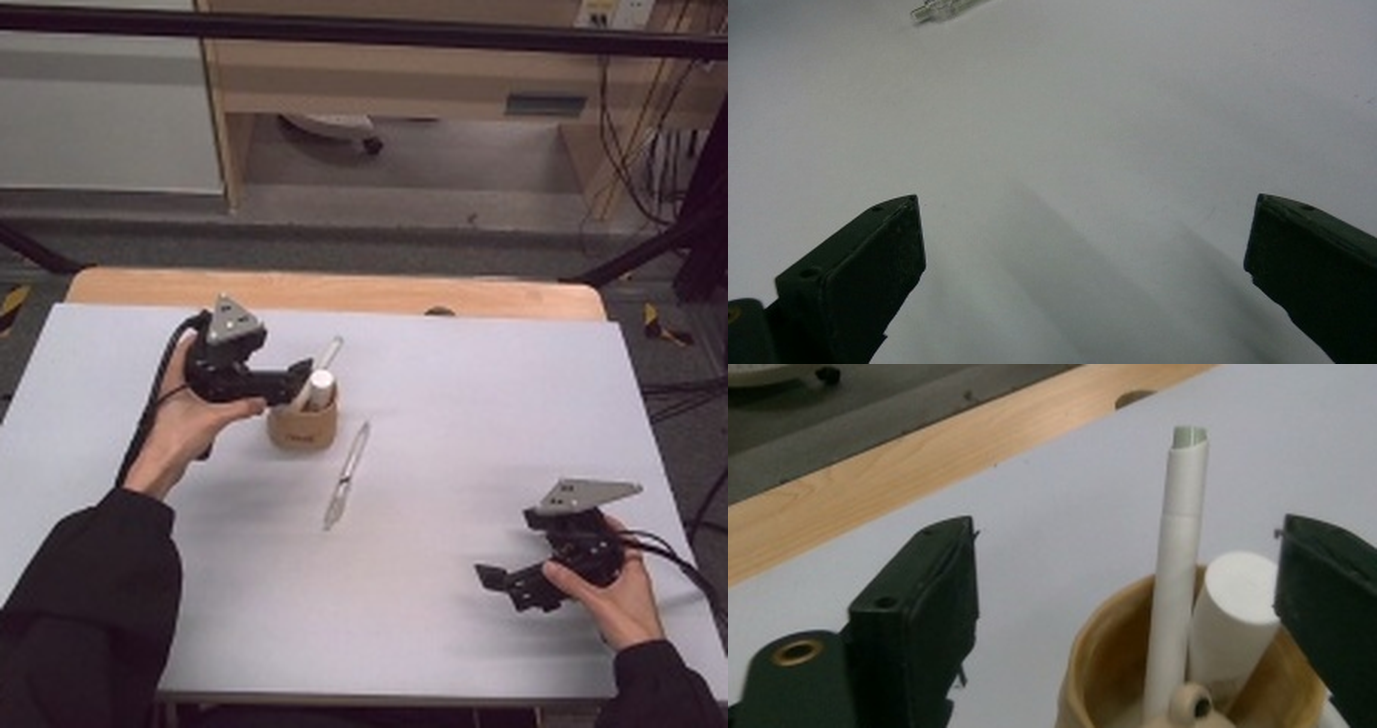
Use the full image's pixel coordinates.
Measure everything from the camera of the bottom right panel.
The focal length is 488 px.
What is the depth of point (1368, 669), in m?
0.072
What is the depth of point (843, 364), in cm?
166.5
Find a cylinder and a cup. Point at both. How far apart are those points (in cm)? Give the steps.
Cylinder: pixel (1232, 621), depth ≈ 13.0 cm
Cup: pixel (1186, 698), depth ≈ 10.3 cm
Offset in the image plane ≈ 2.1 cm
Depth offset = 13.0 - 10.3 = 2.7 cm
Straight-line distance = sqrt(offset in the image plane^2 + depth offset^2) = sqrt(2.1^2 + 2.7^2) = 3.4 cm
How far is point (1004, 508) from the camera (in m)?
0.295
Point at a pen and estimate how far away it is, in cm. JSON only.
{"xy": [1178, 577], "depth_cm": 15.0}
